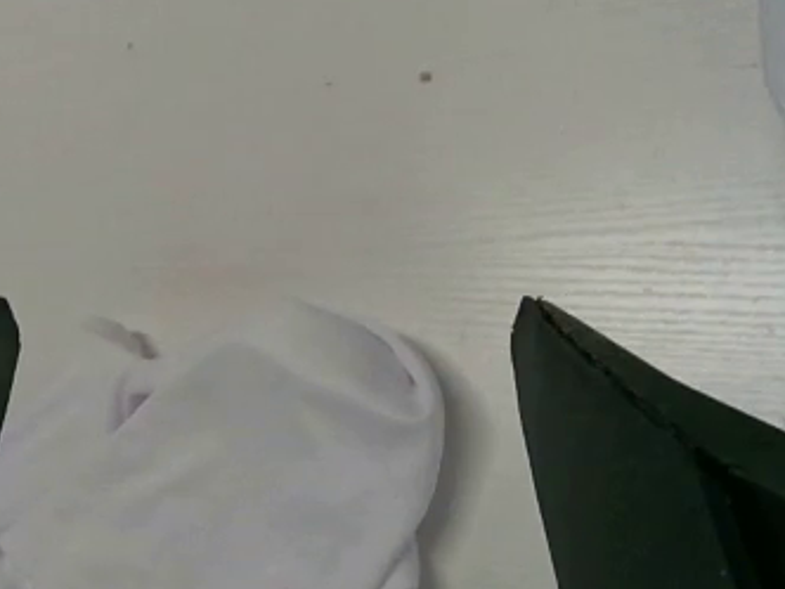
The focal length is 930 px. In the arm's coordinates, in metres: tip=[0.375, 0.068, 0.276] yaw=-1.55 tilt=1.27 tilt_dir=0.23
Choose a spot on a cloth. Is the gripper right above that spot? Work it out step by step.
Cloth: at (190, 578)
Going straight down, the gripper lands at: (657, 435)
Gap right in the image ≈ -0.204 m
Gap up in the image ≈ -0.059 m
Image right, in the arm's axes = (cos(yaw), sin(yaw)) = (cos(-1.55), sin(-1.55)) = (0.021, -1.000)
Image up, in the arm's axes = (-sin(yaw), cos(yaw)) = (1.000, 0.021)
Move = gap right × image right + gap up × image up = -0.204 × (0.021, -1.000) + (-0.059) × (1.000, 0.021) = (-0.063, 0.203) m
Target = tip + move = (0.375, 0.068) + (-0.063, 0.203) = (0.312, 0.271) m
Distance to move = √((-0.063)² + 0.203²) = 0.213 m
Lined up (within 0.02 m)? 0.213 ≥ 0.02, so no
